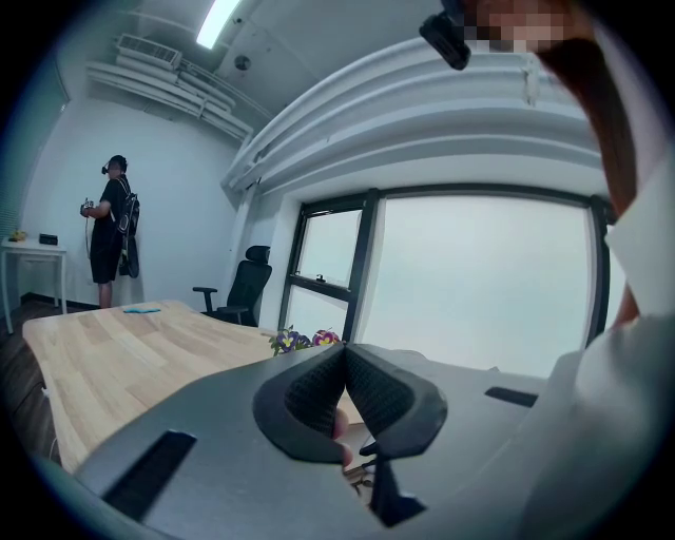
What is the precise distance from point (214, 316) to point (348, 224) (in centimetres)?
150.2

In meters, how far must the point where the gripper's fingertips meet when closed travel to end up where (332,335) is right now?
0.338

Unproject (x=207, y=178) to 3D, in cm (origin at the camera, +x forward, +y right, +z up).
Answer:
(162.0, -181.5, 122.6)

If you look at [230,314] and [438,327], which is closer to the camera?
[438,327]

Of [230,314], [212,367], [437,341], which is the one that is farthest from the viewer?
[230,314]

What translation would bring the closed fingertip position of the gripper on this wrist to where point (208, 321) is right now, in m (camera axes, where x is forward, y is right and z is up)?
(0.462, -0.598, -0.182)

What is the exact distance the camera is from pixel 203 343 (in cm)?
40.6

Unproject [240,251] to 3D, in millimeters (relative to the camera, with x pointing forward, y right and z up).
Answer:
(1872, -1297, 222)

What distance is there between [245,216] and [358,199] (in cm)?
145.1

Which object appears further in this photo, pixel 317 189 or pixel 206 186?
pixel 206 186

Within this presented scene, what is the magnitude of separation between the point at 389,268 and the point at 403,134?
37.35 inches

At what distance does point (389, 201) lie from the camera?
1.228m

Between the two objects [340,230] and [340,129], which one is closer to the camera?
[340,129]

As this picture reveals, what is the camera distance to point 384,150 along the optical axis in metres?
0.916

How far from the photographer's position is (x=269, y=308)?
1.602 meters

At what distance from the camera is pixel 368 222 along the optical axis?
1.210 m

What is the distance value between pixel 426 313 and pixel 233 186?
2.716 m

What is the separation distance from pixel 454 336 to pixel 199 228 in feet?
9.540

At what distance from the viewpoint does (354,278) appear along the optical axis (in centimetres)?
121.2

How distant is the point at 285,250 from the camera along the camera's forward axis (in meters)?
1.676

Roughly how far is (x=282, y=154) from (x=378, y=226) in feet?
3.402

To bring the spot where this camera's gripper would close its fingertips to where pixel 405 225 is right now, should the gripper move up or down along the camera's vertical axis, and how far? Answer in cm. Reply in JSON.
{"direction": "up", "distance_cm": 38.5}

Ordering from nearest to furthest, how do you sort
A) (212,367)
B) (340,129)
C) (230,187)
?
(212,367) → (340,129) → (230,187)

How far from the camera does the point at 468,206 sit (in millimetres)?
880

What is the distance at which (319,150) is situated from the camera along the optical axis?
1108mm

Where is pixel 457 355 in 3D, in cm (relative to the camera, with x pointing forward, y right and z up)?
(82.8, 76.3, -57.3)

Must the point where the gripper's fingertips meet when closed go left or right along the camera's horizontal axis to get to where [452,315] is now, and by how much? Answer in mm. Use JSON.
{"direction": "right", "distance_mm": 723}
